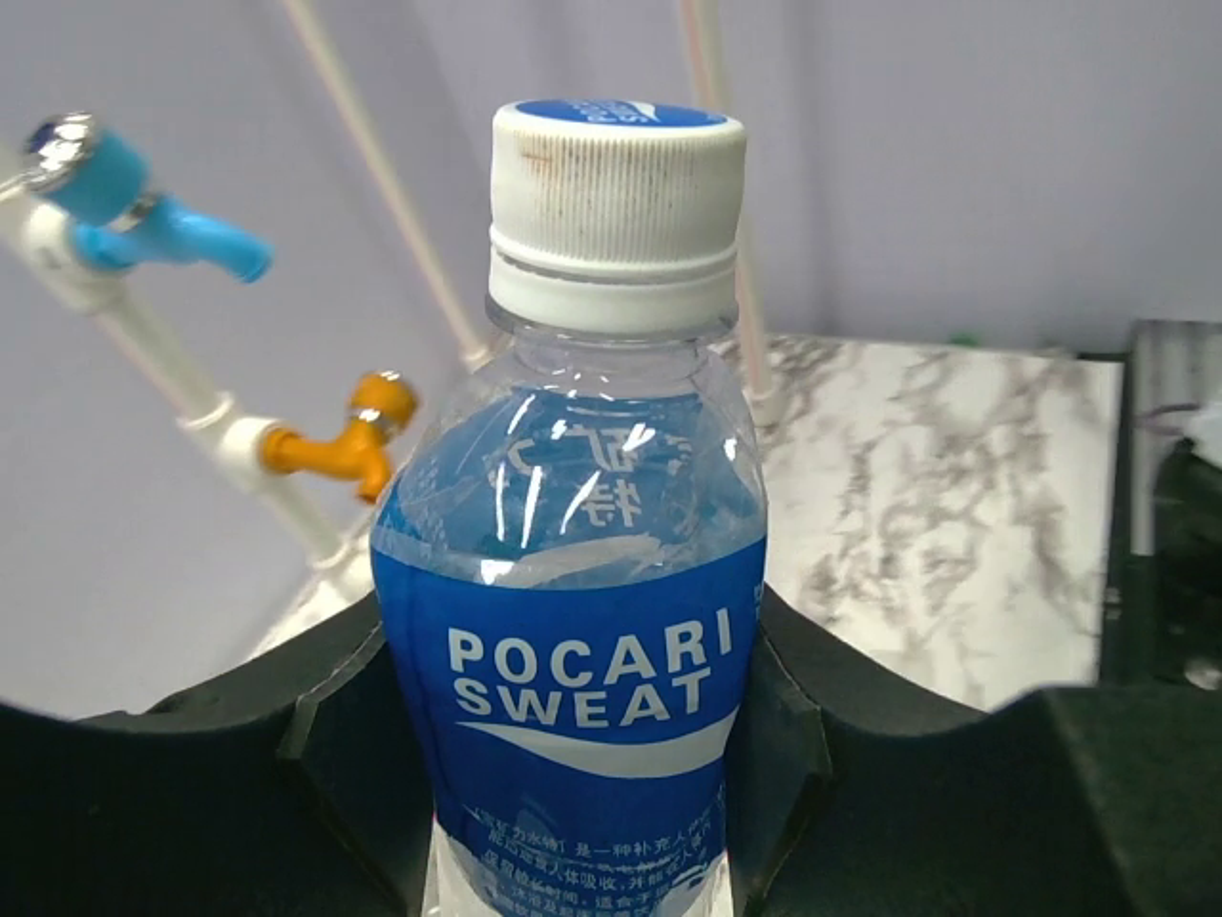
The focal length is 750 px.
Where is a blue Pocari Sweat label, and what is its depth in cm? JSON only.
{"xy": [575, 711], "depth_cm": 9.1}
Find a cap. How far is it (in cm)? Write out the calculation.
Pixel: (617, 195)
Edges: (493, 213), (735, 223)
Size in pixels = sqrt((735 - 493)**2 + (223 - 213)**2) = 242 px
Physical size ~ 2.8 cm
Depth = focal length * physical size / size in pixels = 750 * 2.8 / 242 = 8.7 cm
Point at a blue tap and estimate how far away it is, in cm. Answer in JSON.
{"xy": [83, 167], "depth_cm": 28.3}
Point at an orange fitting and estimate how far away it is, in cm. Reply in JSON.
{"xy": [379, 405], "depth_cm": 44.4}
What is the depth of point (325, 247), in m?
0.765
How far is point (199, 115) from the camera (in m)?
0.631
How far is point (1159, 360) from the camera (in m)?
0.716
